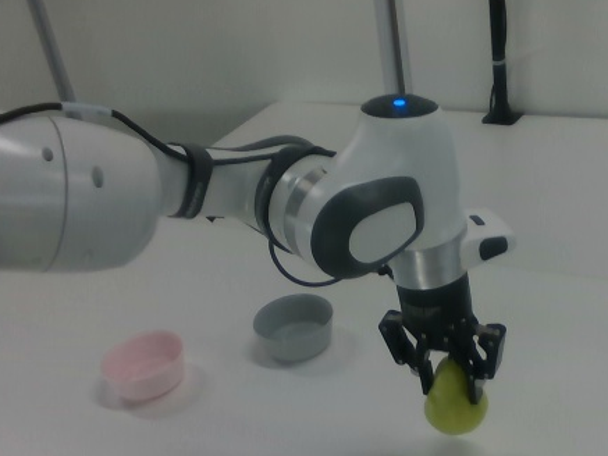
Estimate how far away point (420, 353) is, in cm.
91.3
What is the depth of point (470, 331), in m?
0.871
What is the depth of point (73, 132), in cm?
56.7
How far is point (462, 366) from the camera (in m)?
0.905
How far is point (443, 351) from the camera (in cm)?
90.5
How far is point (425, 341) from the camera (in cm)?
89.4
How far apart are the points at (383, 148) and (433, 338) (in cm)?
25.1
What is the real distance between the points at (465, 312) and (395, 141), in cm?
21.5
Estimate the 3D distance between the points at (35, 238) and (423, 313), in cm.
40.2
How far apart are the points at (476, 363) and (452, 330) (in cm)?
5.8
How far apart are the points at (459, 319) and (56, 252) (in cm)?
41.7
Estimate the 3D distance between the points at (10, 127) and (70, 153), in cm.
4.0
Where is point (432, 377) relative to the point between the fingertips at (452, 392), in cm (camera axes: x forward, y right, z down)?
0.8, -2.3, -1.7
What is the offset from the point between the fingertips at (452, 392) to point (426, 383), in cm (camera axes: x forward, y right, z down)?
-0.5, -3.0, -1.2
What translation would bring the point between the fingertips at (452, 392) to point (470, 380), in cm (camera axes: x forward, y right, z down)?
-4.1, 1.6, -1.8
